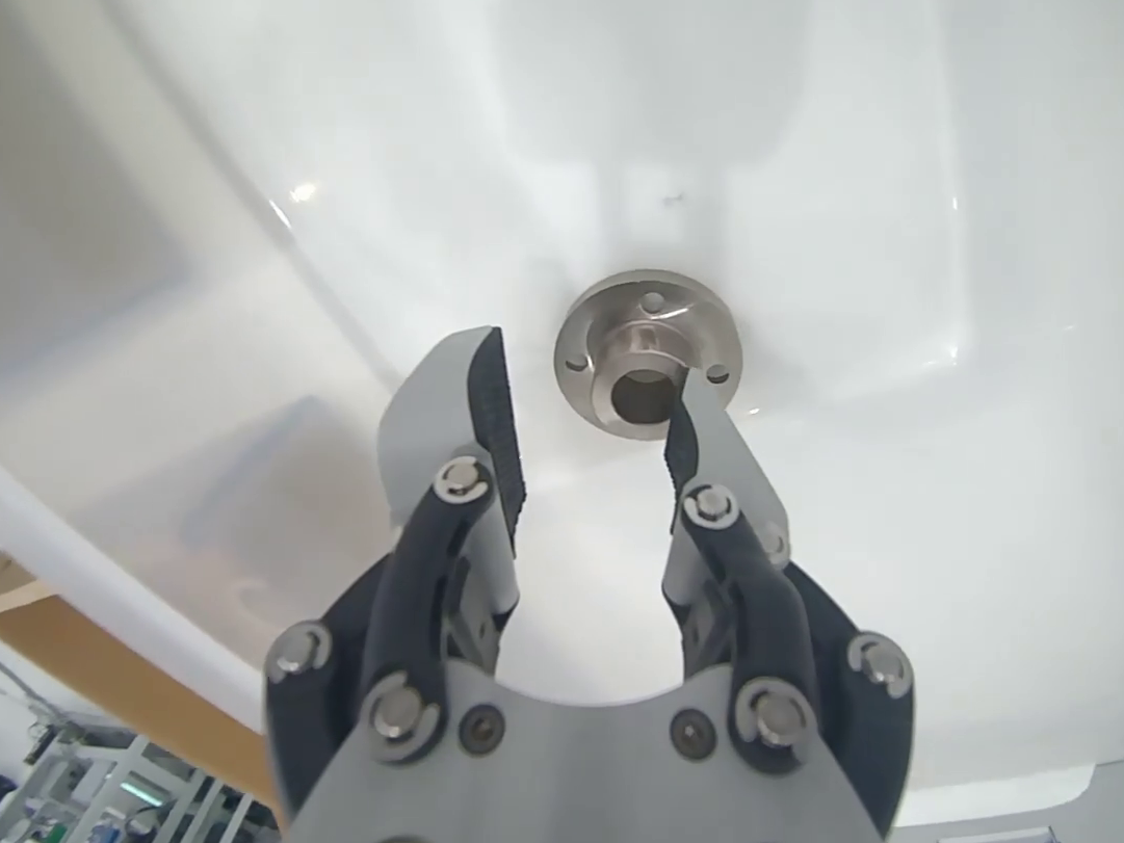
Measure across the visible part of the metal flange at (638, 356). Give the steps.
Actual size ≈ 5.2 cm
Edges: (564, 396), (728, 309)
Size in the image = sqrt((728 - 564)^2 + (396 - 309)^2) = 186 px
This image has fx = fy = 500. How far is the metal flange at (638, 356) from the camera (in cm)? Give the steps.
Depth = focal length * actual size / size in the image = 500 * 5.2 / 186 = 14.0 cm
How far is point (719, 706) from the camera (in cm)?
6.1
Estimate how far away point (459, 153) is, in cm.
13.1
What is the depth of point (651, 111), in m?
0.119
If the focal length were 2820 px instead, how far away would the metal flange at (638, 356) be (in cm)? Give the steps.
Depth = focal length * actual size / size in the image = 2820 * 5.2 / 186 = 78.8 cm
